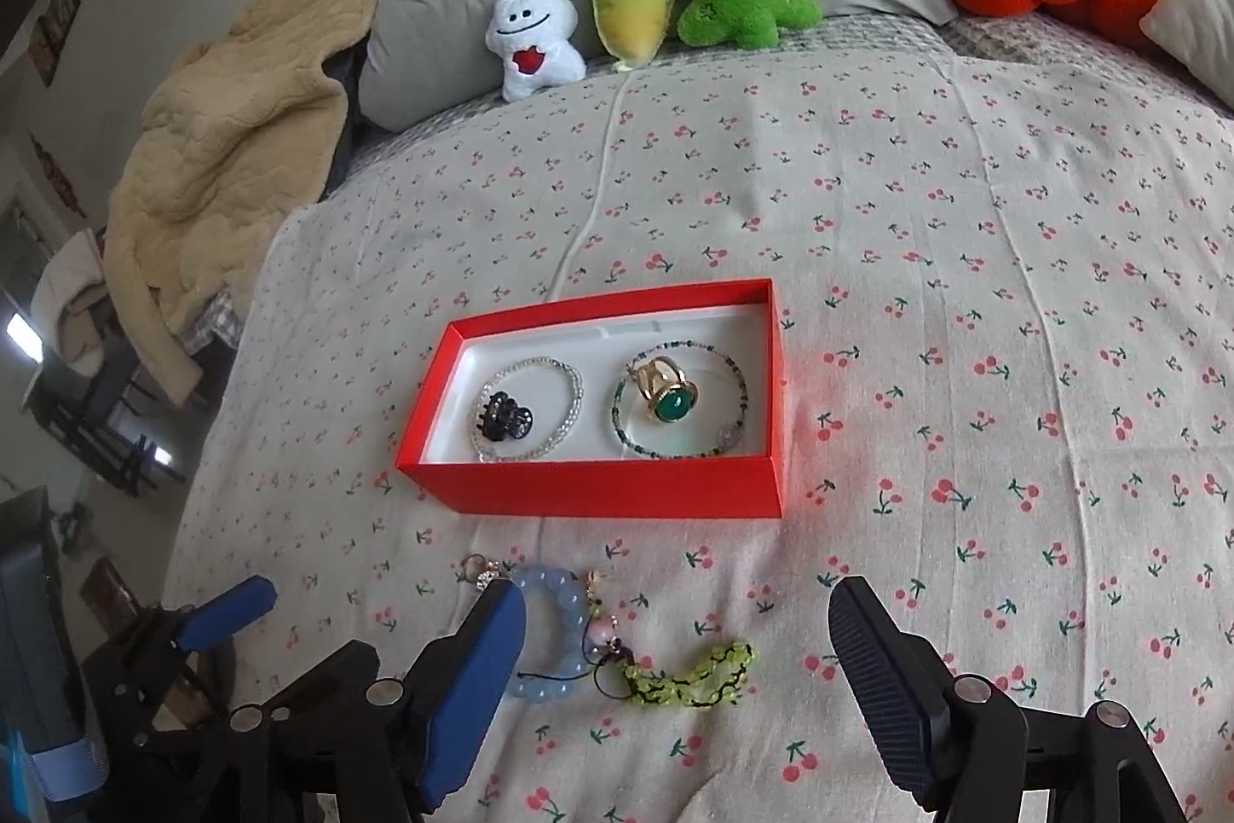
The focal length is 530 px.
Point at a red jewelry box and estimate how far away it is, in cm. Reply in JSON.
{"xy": [729, 487], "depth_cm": 20.5}
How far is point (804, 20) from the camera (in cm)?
44.0
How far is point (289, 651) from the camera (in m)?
0.255
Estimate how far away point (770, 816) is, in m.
0.157
